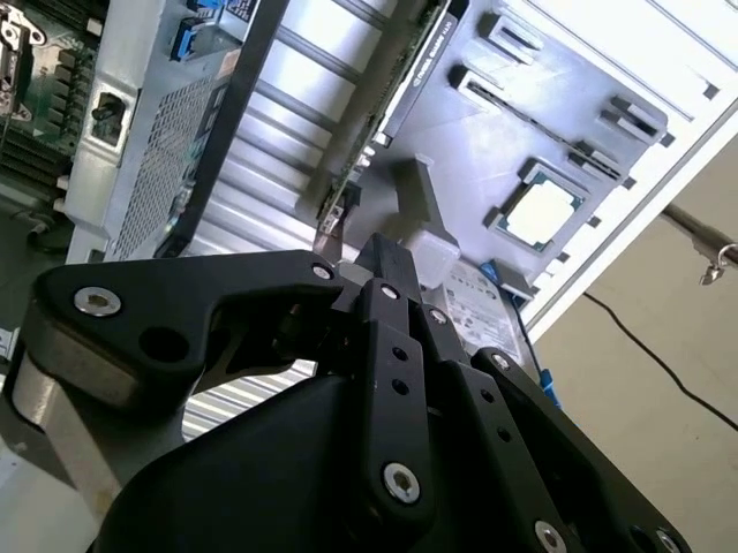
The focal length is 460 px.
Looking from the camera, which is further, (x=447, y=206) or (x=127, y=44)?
(x=447, y=206)

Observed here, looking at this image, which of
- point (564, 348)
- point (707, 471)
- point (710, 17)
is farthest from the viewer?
point (707, 471)

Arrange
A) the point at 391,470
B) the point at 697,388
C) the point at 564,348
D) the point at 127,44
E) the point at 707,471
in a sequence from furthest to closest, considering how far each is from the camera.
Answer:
1. the point at 707,471
2. the point at 697,388
3. the point at 564,348
4. the point at 127,44
5. the point at 391,470

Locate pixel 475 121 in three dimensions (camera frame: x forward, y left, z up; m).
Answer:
(0.336, -0.080, 0.114)

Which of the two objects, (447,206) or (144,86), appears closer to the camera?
(144,86)

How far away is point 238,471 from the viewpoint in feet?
0.198

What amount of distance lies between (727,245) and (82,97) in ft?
2.028

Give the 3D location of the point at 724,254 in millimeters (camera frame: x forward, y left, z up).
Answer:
(489, -387, 23)

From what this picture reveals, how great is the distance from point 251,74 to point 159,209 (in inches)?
4.36

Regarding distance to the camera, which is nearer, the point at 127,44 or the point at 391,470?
the point at 391,470

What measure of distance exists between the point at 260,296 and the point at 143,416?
1.32 inches

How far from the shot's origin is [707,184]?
1217mm

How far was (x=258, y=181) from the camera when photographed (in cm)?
36.7

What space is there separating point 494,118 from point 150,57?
24.4cm

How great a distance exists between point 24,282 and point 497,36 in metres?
0.337

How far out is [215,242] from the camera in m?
0.397

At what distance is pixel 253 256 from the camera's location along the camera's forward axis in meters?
0.102

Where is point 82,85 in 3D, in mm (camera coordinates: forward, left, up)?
(308, 195, 130)

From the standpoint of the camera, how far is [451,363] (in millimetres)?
100

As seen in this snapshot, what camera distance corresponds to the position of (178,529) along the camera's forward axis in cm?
5.0

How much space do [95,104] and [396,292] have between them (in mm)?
143

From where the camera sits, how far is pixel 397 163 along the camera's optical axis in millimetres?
352

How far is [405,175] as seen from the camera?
0.345 metres
